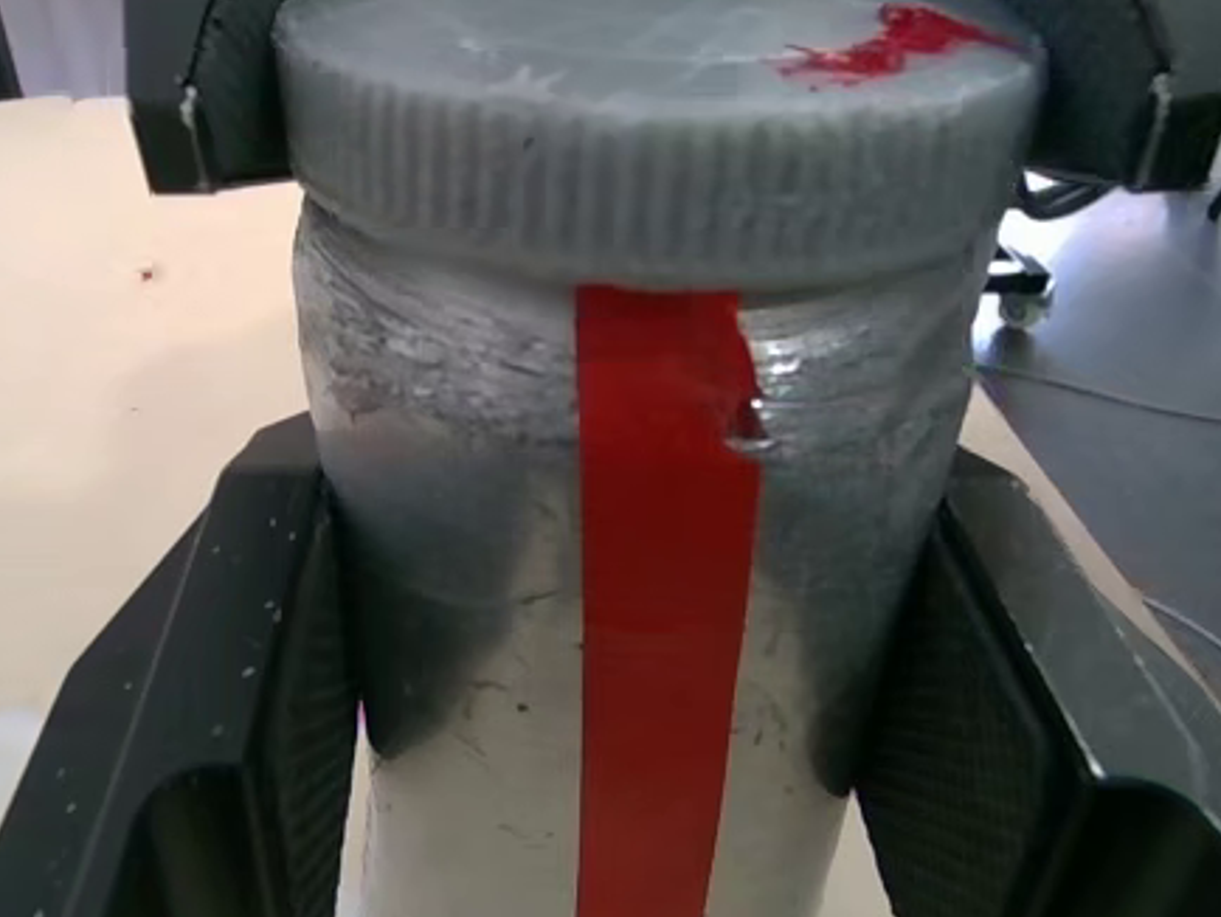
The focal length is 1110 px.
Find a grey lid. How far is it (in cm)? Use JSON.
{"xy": [645, 97], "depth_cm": 5.6}
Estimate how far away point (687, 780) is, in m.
0.072
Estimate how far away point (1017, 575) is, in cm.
6.8
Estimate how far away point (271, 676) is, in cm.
6.3
